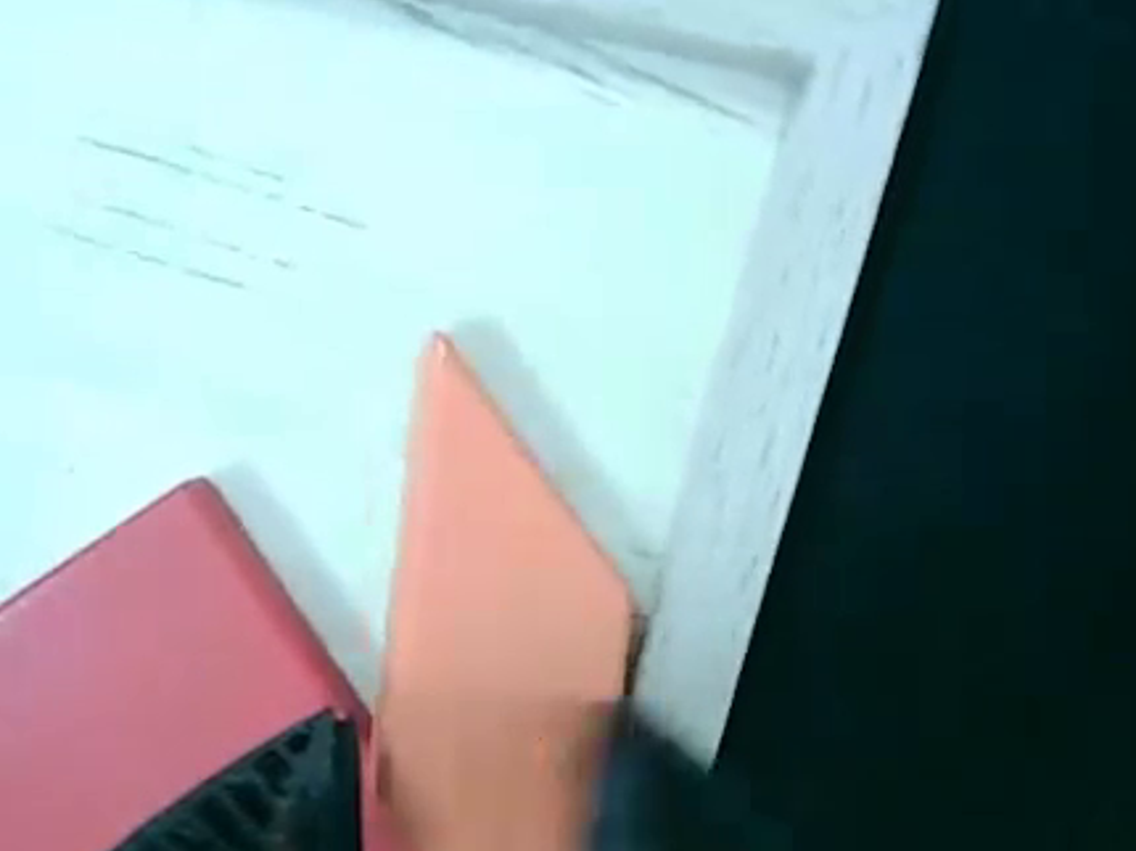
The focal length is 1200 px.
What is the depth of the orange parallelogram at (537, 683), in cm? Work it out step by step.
Real span ≈ 2.8 cm
Endpoints: (383, 675), (625, 688)
Apparent span = √((625 - 383)² + (688 - 675)²) = 242 px
Depth = focal length × real span / apparent span = 1200 × 2.8 / 242 = 13.9 cm
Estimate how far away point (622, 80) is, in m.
0.129
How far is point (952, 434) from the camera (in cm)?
13.6
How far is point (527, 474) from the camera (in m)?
0.135
